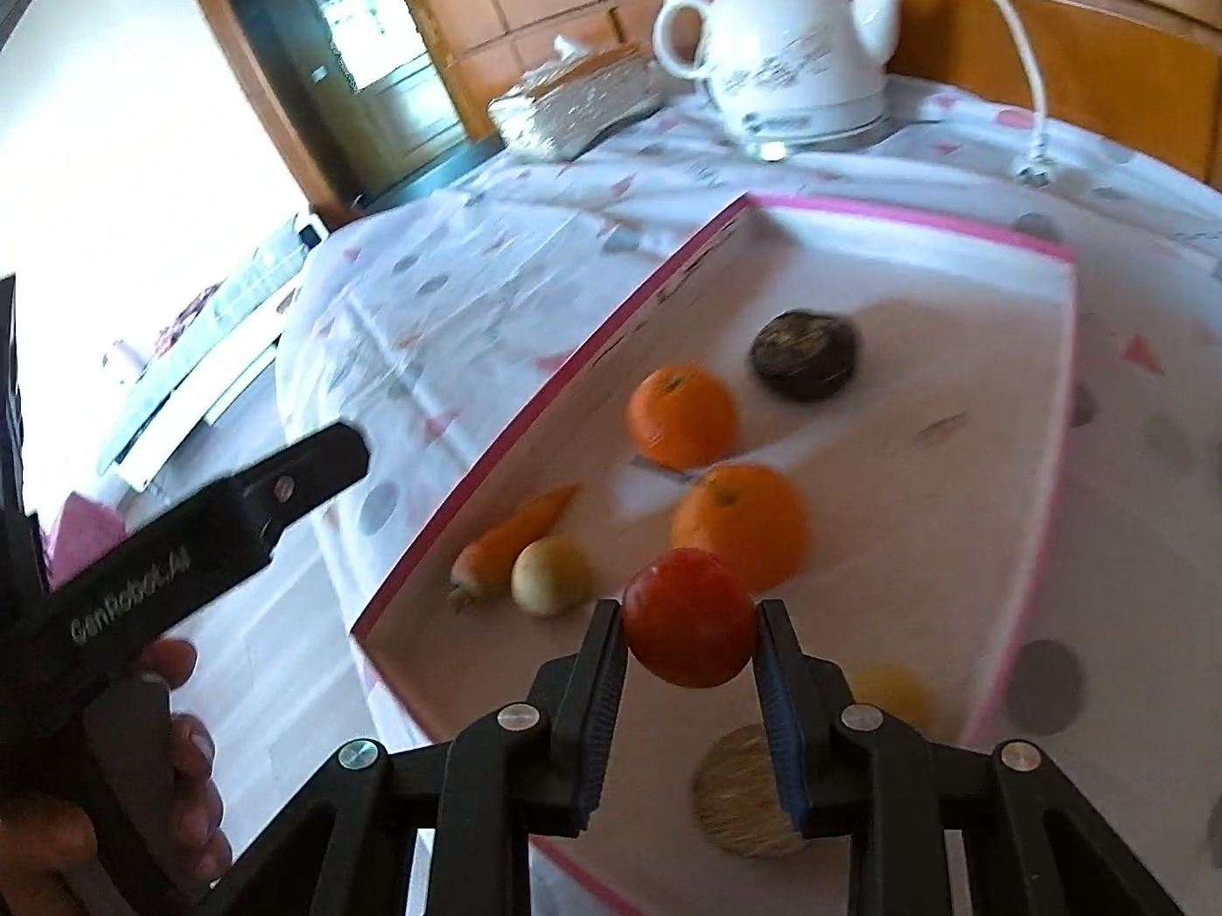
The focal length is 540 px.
I'm wondering whether the red tomato is less wide than 10 mm. Answer yes or no.
no
how far away is the red tomato near (687, 617) from the tray near (925, 474)
Report lengths in mm. Just the number.
121
I'd like the distance from the camera to the red tomato. Report lengths in mm. Just the number.
102
Looking at this photo, what's the depth of the tray (mm)? Just the number.
182
